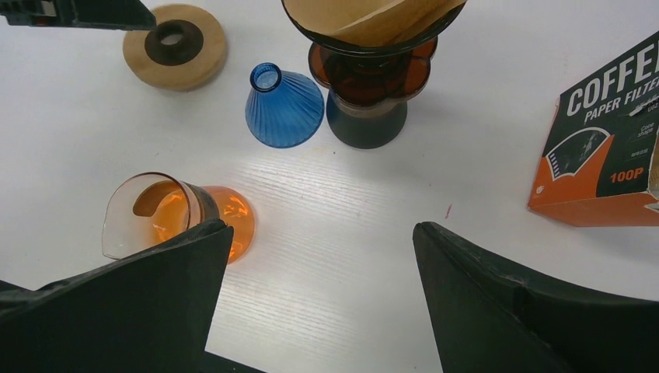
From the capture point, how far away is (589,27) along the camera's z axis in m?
0.373

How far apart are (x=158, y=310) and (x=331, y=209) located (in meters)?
0.290

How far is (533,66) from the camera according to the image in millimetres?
374

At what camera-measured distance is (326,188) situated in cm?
37.7

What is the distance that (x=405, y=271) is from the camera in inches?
13.84

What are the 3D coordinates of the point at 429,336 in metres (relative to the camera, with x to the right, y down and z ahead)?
(0.104, 0.154, 0.338)

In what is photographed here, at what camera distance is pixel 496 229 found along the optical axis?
1.142ft

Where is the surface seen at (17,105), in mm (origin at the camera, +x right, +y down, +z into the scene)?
(-413, -106, 443)

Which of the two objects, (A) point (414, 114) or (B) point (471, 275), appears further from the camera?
(A) point (414, 114)

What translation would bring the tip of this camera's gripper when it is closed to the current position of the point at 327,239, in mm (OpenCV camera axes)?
(4, 41, 217)

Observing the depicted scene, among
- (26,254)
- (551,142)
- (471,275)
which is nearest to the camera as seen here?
(471,275)

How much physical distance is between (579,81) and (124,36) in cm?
51.1

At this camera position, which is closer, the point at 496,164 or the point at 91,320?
the point at 91,320

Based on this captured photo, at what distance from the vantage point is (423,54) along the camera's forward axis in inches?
9.42

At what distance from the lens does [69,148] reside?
423mm

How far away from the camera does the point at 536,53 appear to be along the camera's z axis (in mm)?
376

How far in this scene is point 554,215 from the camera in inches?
12.92

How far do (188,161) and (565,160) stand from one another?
399 millimetres

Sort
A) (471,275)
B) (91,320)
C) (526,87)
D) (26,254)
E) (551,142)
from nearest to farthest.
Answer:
(91,320), (471,275), (551,142), (526,87), (26,254)

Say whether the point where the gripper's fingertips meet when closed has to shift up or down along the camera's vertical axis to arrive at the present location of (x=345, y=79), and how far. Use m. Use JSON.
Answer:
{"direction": "up", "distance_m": 0.093}

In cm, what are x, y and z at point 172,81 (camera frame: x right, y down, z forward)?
(-18.6, -12.4, 40.2)

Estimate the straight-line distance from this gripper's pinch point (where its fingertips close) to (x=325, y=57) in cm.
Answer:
14.8

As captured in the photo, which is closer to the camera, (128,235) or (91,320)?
(91,320)

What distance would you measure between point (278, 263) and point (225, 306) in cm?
7.5

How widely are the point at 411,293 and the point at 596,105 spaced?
0.804 feet

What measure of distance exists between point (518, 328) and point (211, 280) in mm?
103

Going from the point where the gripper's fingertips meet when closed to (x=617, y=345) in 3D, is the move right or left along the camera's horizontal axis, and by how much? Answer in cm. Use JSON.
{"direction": "right", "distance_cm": 4.7}
